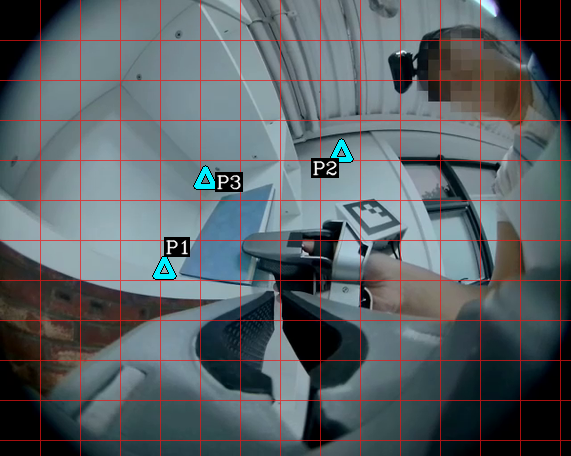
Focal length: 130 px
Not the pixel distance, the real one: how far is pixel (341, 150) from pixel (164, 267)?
roughly 1.512 metres
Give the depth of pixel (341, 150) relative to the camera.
roughly 1.167 metres
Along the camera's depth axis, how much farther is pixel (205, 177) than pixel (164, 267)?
roughly 0.137 metres
